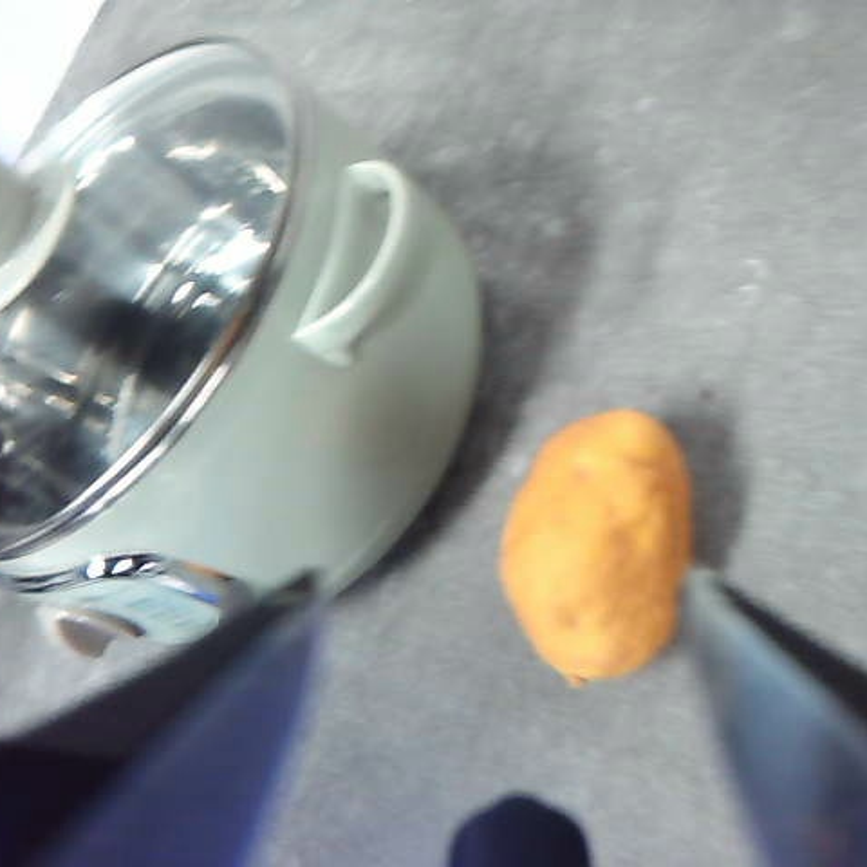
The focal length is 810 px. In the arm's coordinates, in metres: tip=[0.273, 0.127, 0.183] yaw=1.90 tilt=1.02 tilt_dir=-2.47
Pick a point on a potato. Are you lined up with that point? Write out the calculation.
Potato: at (602, 539)
Where the gripper would land if lowered straight down: (758, 765)
Error right in the image: about -0.027 m
Error up in the image: about 0.062 m
Image right, in the arm's axes = (cos(yaw), sin(yaw)) = (cos(1.90), sin(1.90)) = (-0.323, 0.946)
Image up, in the arm's axes = (-sin(yaw), cos(yaw)) = (-0.946, -0.323)
Move = error right * image right + error up * image up = -0.027 * (-0.323, 0.946) + 0.062 * (-0.946, -0.323) = (-0.050, -0.046) m
Goal = tip + move = (0.273, 0.127) + (-0.050, -0.046) = (0.223, 0.081) m
Distance to move = sqrt((-0.050)^2 + (-0.046)^2) = 0.068 m
Lined up (within 0.02 m)? 0.068 >= 0.02, so no
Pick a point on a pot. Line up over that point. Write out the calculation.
Pot: at (279, 416)
Where the gripper would land if lowered straight down: (758, 765)
Error right in the image: about -0.121 m
Error up in the image: about 0.106 m
Image right, in the arm's axes = (cos(yaw), sin(yaw)) = (cos(1.90), sin(1.90)) = (-0.323, 0.946)
Image up, in the arm's axes = (-sin(yaw), cos(yaw)) = (-0.946, -0.323)
Move = error right * image right + error up * image up = -0.121 * (-0.323, 0.946) + 0.106 * (-0.946, -0.323) = (-0.061, -0.149) m
Goal = tip + move = (0.273, 0.127) + (-0.061, -0.149) = (0.212, -0.022) m
Distance to move = sqrt((-0.061)^2 + (-0.149)^2) = 0.161 m
Lined up to begin with (within 0.02 m)? 0.161 >= 0.02, so no
